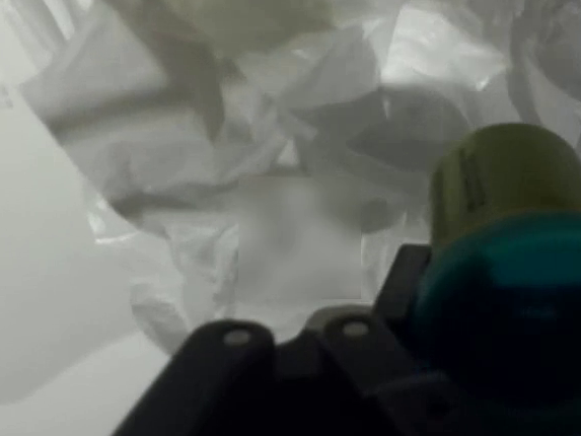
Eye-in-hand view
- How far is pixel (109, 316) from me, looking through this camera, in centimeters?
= 30.6
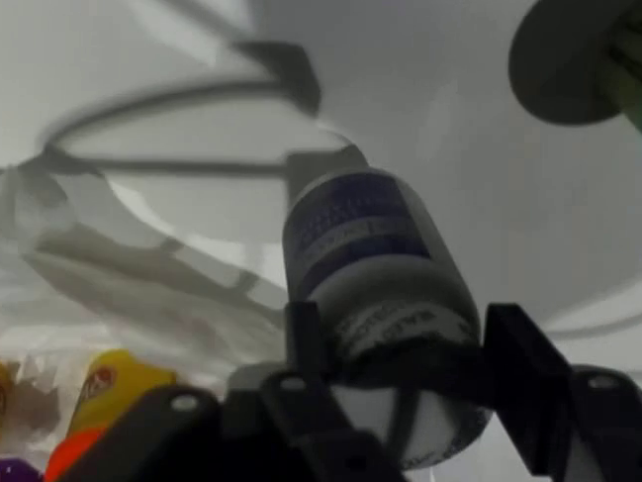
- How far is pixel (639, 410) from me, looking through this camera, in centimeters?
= 12.1
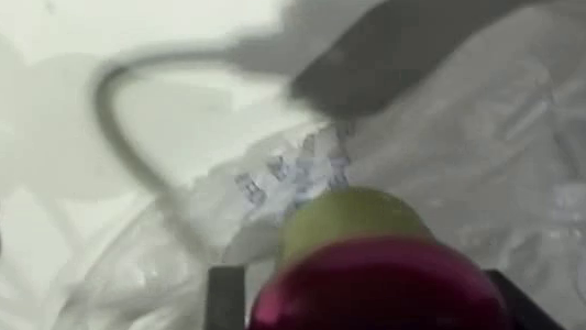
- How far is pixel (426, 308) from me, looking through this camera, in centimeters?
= 14.1
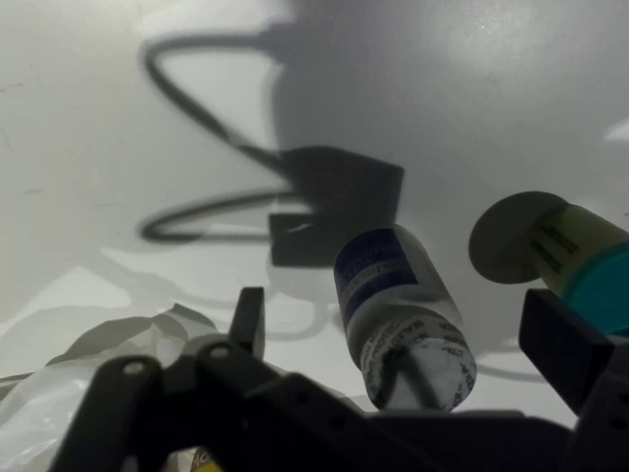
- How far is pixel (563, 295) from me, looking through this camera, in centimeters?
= 20.4
